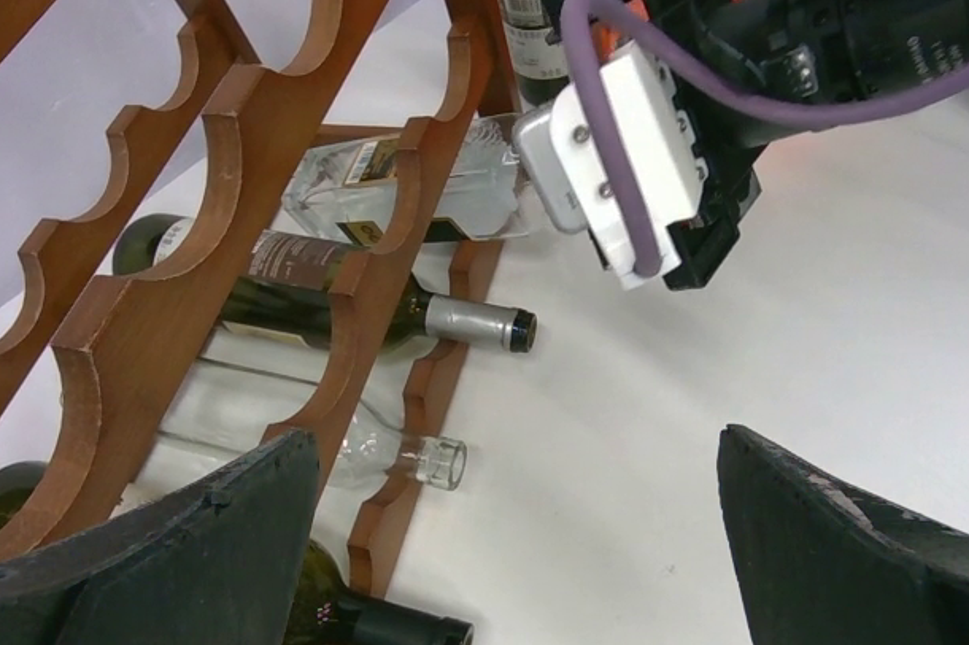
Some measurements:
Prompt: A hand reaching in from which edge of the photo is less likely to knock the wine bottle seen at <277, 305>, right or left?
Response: Right.

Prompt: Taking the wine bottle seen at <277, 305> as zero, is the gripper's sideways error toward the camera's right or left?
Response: Right.

